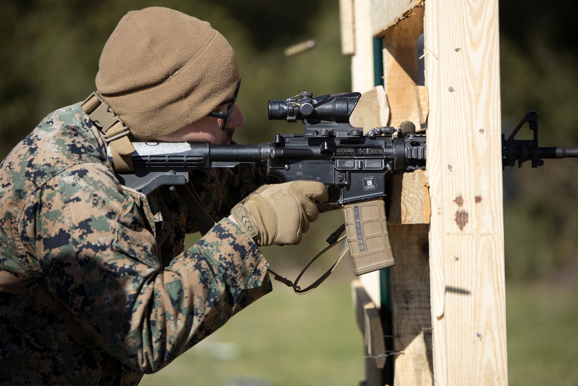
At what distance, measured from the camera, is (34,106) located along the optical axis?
16.1m

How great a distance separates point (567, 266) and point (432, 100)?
11589 millimetres

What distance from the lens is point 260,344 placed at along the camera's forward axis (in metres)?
12.5

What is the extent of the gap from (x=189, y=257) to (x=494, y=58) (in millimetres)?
1273

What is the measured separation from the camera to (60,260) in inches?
154

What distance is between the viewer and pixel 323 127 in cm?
507

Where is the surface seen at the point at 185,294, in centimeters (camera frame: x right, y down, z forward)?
(-35, 35, 405)

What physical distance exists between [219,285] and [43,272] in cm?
62

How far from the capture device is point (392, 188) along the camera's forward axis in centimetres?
501

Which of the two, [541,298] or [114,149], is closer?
[114,149]

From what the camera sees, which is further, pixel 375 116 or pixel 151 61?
pixel 375 116

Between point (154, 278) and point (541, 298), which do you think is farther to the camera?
point (541, 298)

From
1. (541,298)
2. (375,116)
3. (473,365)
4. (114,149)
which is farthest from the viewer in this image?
(541,298)

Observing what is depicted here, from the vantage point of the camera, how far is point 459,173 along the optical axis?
3898 millimetres

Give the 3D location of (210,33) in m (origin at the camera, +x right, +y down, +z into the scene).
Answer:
(-0.31, -0.62, 4.66)

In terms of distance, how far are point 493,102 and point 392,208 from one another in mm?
1152

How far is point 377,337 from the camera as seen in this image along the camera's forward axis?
540 cm

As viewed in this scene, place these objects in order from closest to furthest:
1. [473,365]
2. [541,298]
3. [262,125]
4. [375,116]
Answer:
[473,365] → [375,116] → [541,298] → [262,125]

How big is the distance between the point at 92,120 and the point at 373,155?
1179mm

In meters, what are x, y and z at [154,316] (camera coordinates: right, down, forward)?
(-0.45, 0.41, 3.95)

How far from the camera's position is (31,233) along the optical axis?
4.03m

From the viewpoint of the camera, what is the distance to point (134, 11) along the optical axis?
4.77m

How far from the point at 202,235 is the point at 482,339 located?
73.4 inches
